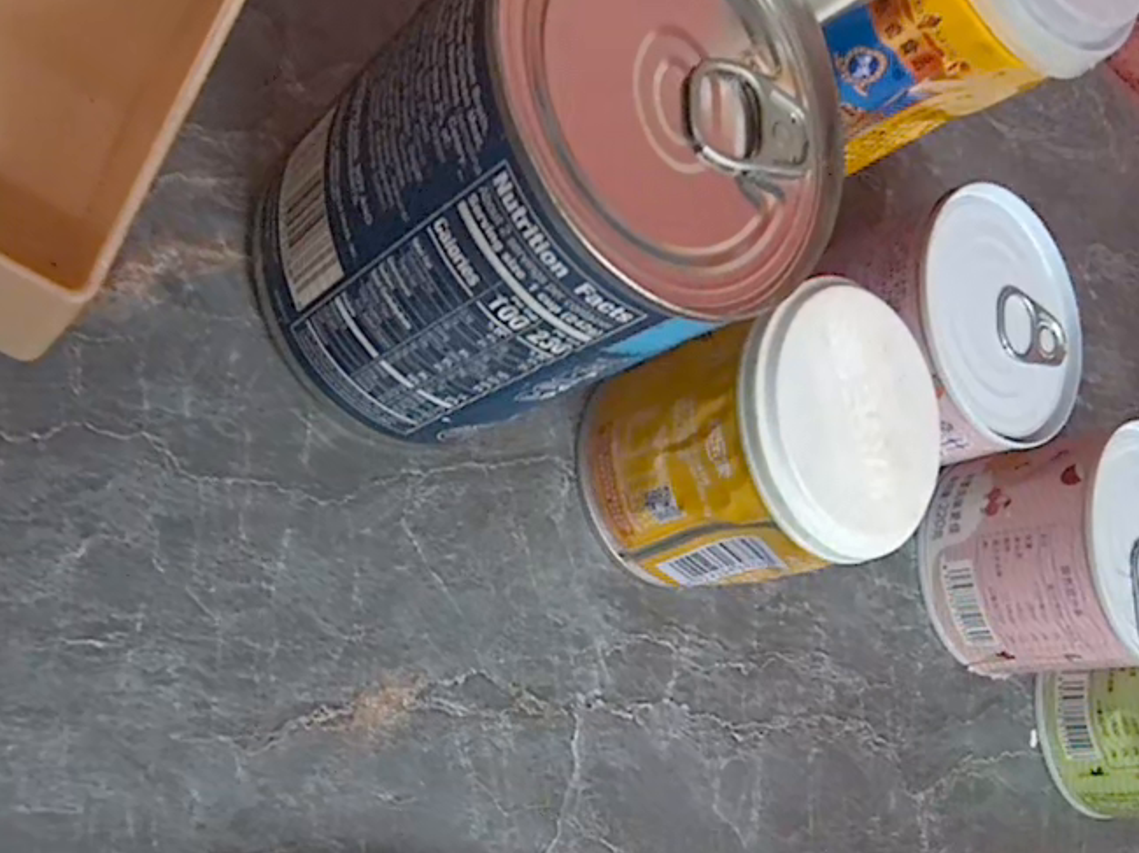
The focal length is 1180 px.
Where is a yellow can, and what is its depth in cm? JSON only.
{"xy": [759, 456], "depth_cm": 28.0}
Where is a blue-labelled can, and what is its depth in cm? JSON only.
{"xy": [559, 193], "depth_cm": 20.3}
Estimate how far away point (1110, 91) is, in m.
0.520
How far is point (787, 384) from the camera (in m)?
0.280
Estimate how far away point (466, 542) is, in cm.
31.7
